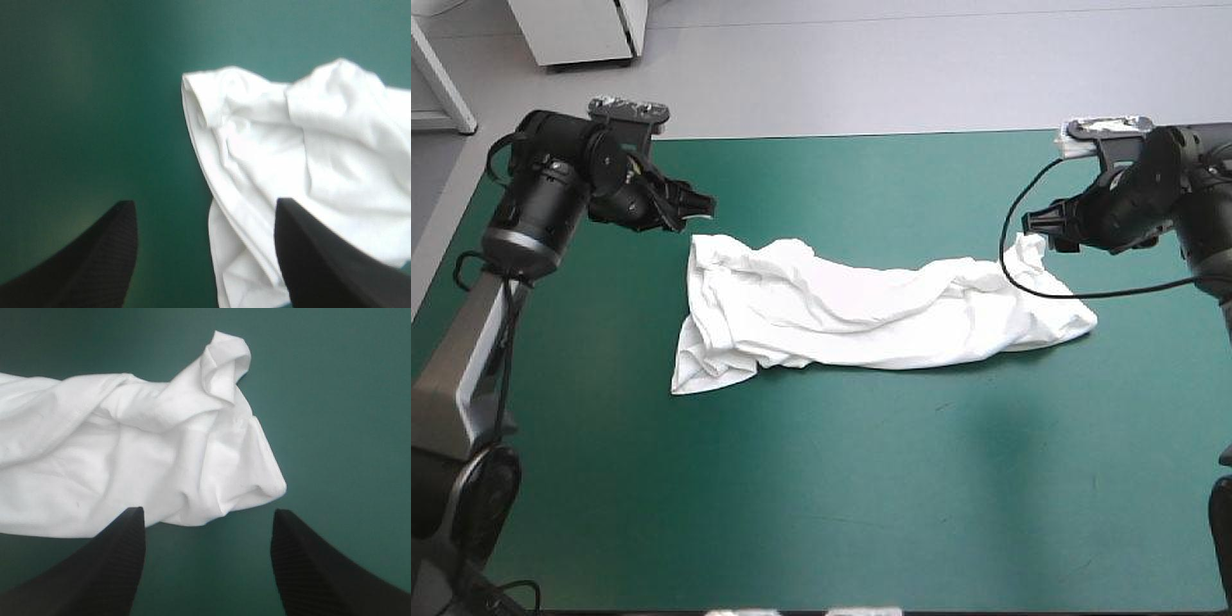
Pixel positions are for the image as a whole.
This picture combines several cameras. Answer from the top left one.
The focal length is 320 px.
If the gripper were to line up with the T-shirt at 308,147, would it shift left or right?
right

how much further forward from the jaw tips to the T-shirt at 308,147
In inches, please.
7.5 inches

